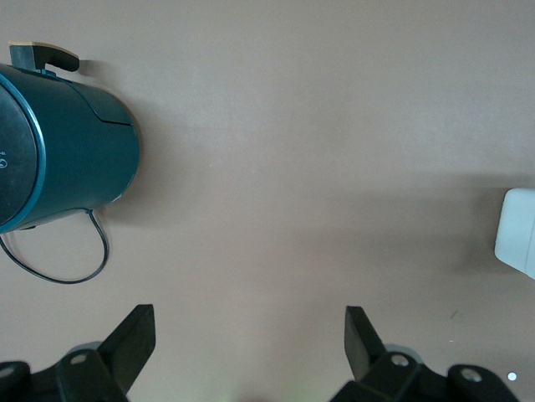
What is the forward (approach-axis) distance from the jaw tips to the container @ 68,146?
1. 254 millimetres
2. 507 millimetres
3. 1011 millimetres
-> 1
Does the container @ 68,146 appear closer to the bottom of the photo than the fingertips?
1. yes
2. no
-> 2
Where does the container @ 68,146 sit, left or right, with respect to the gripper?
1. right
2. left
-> 2
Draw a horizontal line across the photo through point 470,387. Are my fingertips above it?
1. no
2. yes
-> 2
